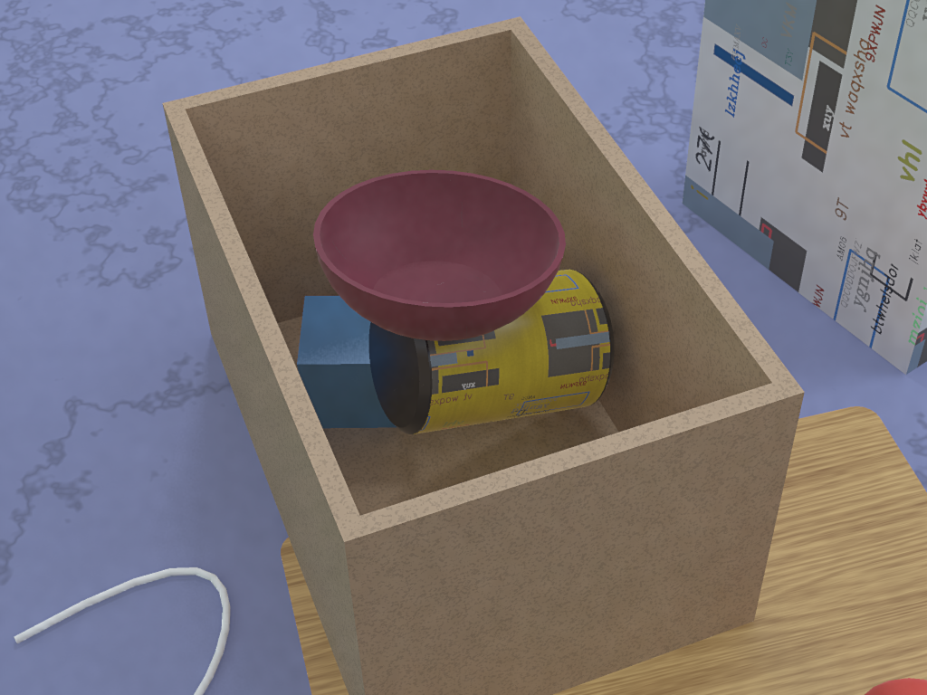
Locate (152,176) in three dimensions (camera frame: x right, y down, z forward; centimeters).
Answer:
(-20.9, -11.5, 97.3)

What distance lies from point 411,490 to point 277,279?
0.157 m

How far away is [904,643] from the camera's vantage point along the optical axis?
0.709 m

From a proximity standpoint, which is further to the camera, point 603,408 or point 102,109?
point 102,109

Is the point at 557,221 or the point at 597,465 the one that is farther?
the point at 557,221

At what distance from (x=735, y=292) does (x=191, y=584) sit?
0.370 m

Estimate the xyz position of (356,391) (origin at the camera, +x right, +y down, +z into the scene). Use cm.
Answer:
(-5.8, 2.4, 78.8)

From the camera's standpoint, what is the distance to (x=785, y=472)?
63.5 cm

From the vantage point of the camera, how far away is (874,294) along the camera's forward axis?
823 mm

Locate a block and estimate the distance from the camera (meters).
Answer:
(338,365), 0.773 meters

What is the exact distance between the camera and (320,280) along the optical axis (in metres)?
0.858

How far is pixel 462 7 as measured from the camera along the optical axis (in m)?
1.106

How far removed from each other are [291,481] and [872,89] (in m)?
0.361

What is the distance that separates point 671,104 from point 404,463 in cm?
37.0

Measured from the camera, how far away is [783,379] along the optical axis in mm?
603

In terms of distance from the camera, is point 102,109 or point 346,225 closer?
point 346,225

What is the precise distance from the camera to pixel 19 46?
3.551ft

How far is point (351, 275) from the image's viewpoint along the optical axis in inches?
27.78
